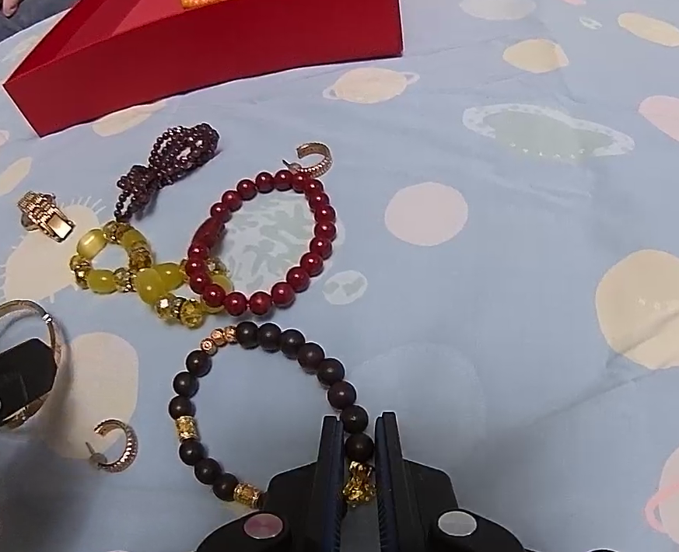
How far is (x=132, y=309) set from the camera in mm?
171

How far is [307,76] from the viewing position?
0.237 meters

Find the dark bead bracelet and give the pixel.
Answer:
[185,386]

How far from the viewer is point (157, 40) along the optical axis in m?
0.221

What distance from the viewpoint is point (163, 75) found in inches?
9.53

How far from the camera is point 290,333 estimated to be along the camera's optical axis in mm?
148

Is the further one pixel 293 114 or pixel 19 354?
pixel 293 114

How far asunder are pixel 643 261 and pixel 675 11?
0.255 m

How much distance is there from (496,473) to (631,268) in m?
0.084

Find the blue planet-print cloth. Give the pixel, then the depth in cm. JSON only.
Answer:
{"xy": [592, 141], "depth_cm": 17.8}

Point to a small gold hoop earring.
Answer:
(129,448)

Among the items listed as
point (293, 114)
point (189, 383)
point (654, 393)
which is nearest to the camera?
point (654, 393)

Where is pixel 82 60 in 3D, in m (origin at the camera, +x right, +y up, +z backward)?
(-0.145, 0.124, -0.226)

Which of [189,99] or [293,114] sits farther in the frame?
[189,99]

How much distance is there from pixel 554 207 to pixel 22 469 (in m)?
0.219

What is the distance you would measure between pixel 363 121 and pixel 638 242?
0.125 meters

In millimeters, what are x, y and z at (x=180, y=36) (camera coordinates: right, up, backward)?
(-84, 126, -221)

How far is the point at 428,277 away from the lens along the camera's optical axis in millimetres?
155

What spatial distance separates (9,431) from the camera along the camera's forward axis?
0.494 feet

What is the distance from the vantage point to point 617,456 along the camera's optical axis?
0.110 metres
